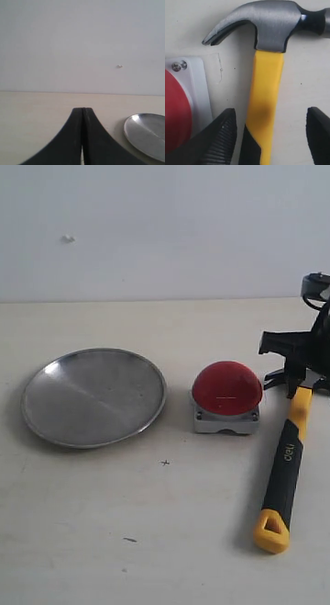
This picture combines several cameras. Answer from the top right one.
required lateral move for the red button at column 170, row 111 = left
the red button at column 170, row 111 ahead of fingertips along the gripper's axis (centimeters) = 0.9
